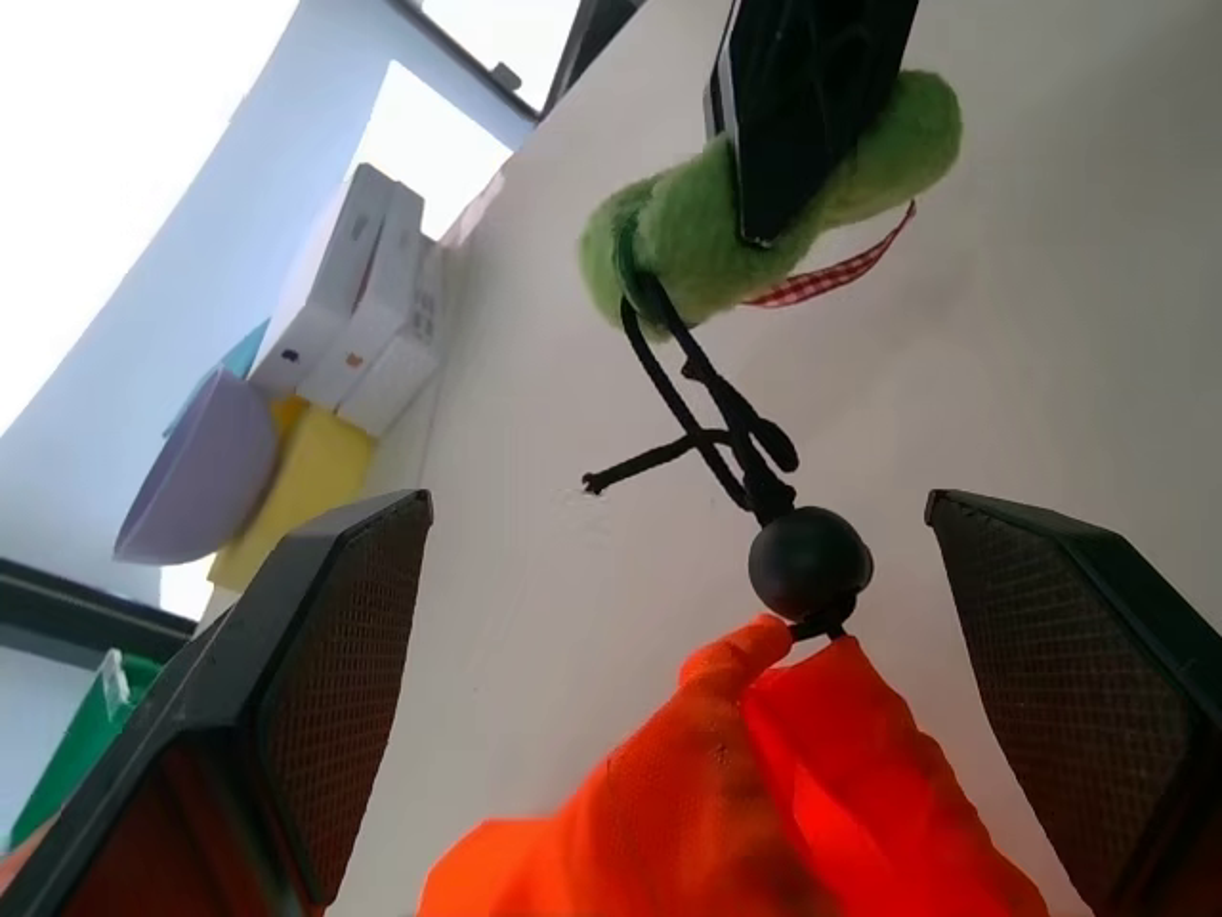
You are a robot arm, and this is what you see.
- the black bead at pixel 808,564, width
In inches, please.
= 0.7
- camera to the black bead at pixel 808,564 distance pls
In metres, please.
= 0.116
